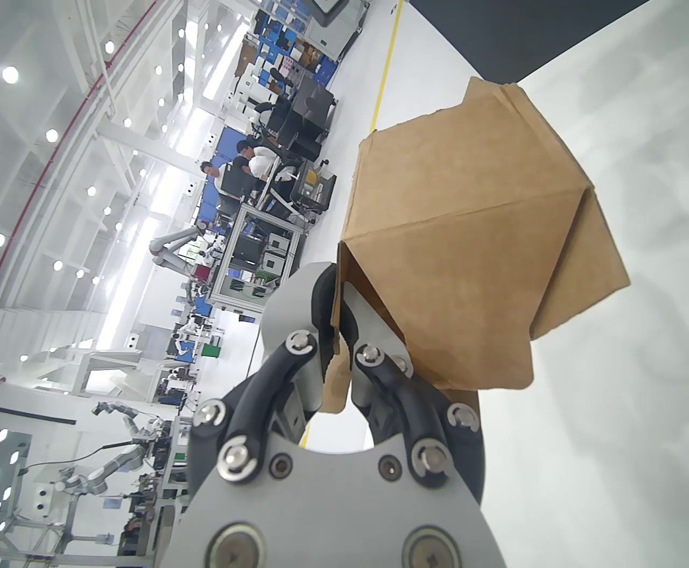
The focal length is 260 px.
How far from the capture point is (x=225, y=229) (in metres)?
3.270

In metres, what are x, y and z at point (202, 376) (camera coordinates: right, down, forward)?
(-3.543, 2.360, 6.675)

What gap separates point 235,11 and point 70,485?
8738 mm

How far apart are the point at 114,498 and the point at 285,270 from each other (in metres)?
4.270

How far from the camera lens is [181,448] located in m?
2.910

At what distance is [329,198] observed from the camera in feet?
10.053

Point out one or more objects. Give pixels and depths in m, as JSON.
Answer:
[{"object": "carton", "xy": [464, 214], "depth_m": 0.086}, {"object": "table", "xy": [592, 431], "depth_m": 0.251}]

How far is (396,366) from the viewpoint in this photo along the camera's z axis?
8.4 cm

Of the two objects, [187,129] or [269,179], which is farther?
[187,129]

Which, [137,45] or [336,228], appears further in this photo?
[137,45]

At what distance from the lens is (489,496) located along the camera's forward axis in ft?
1.039

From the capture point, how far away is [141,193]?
5.970 m

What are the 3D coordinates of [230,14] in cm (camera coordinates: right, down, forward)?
(-247.3, -637.8, 550.0)

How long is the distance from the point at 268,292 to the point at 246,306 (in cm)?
30.2

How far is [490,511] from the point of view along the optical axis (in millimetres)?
310

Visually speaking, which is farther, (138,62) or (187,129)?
(187,129)

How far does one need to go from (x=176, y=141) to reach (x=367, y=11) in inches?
195.67

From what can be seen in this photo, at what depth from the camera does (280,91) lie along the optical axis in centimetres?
406.1
